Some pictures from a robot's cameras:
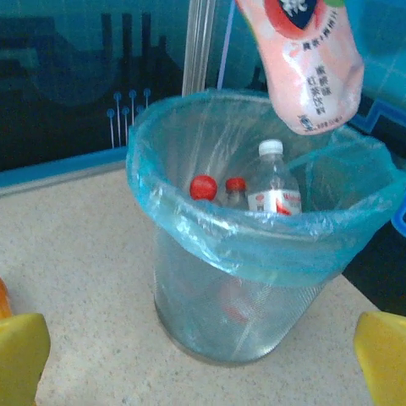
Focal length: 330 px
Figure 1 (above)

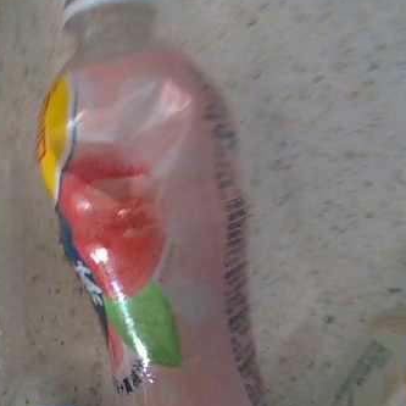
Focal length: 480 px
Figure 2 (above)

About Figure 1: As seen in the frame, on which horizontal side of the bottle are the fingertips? left
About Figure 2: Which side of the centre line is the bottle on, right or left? left
